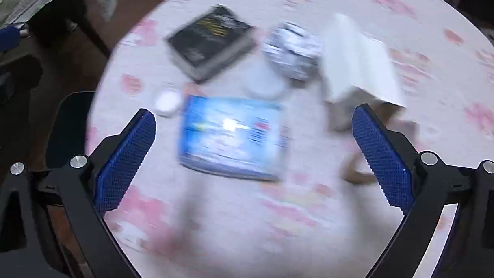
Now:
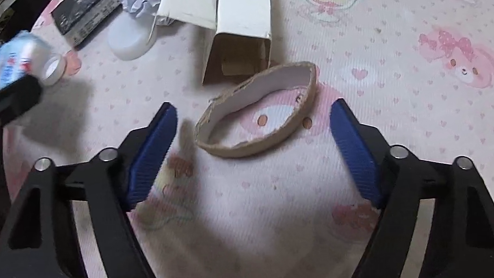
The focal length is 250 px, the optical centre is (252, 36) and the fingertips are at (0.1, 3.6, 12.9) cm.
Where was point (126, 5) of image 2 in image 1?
[278, 59]
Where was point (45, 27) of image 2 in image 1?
[144, 47]
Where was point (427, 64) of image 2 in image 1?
[468, 127]
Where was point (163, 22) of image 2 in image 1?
[303, 78]
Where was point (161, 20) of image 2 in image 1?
[300, 76]
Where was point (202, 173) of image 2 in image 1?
[341, 196]
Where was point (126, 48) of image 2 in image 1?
[270, 95]
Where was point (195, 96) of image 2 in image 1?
[331, 139]
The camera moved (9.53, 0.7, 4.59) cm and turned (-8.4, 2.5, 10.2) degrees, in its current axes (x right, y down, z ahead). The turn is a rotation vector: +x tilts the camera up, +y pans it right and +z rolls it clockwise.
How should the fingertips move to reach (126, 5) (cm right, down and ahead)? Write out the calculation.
Same point in image 1: (278, 59)
Lens distortion: too large to triangulate
Depth ≈ 15.0 cm
Right of the camera ≈ -8.3 cm
Down from the camera ≈ -2.1 cm
From the fingertips = (right, down, depth) - fingertips = (-8.3, -2.1, 15.0) - (0.1, 3.6, 12.9) = (-8.4, -5.7, 2.1) cm
If I closed now, would that point be between the fingertips? no
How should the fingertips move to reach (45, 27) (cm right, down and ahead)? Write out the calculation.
Same point in image 1: (144, 47)
Lens distortion: too large to triangulate
Depth ≈ 20.0 cm
Right of the camera ≈ -22.3 cm
Down from the camera ≈ -1.0 cm
From the fingertips = (right, down, depth) - fingertips = (-22.3, -1.0, 20.0) - (0.1, 3.6, 12.9) = (-22.4, -4.6, 7.1) cm
If I closed now, would that point be between the fingertips? no
